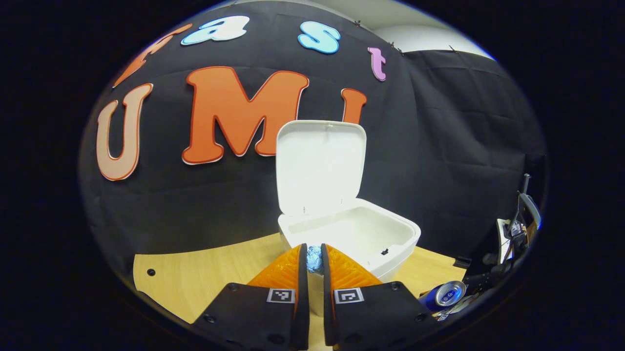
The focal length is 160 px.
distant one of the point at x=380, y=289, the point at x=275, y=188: point at x=275, y=188
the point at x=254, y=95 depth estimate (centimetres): 36.2
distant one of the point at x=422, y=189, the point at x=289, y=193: point at x=422, y=189
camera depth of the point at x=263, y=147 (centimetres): 44.3
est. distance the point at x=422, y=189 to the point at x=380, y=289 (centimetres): 100.5
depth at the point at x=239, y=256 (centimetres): 45.8
